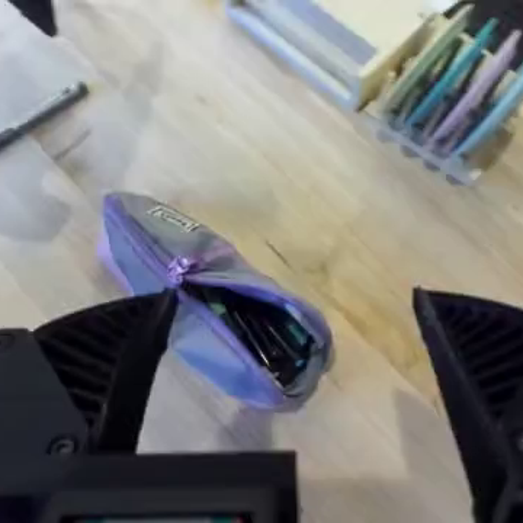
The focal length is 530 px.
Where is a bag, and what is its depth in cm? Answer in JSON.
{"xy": [246, 362], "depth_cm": 35.8}
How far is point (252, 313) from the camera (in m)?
0.411
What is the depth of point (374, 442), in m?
0.426
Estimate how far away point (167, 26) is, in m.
0.560
